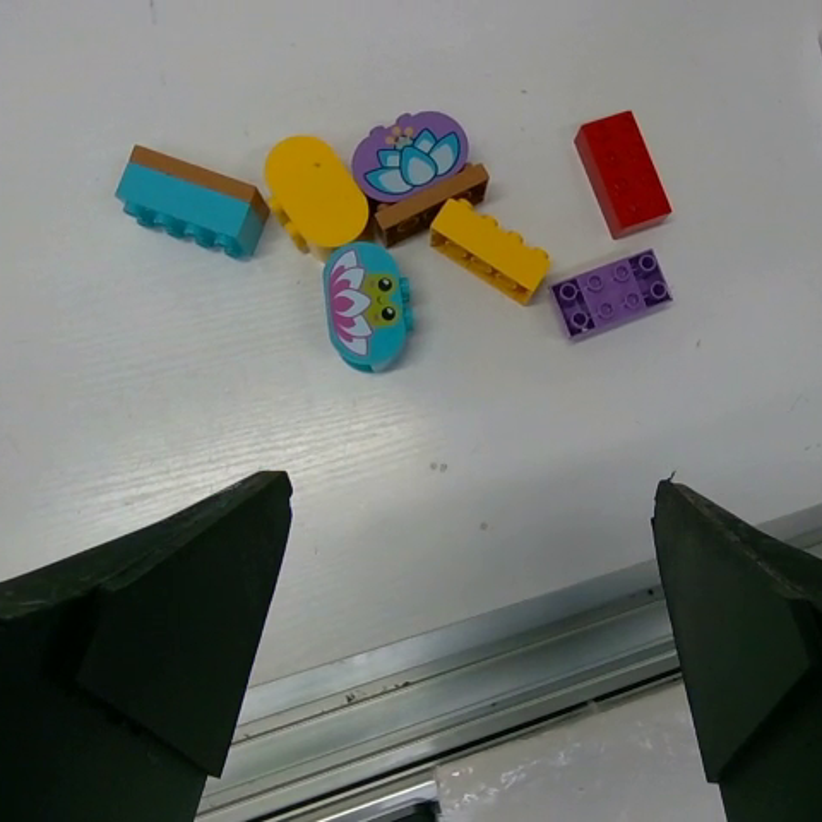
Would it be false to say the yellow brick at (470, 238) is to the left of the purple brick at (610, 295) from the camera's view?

No

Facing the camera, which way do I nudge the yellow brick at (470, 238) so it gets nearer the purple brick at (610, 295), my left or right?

Left

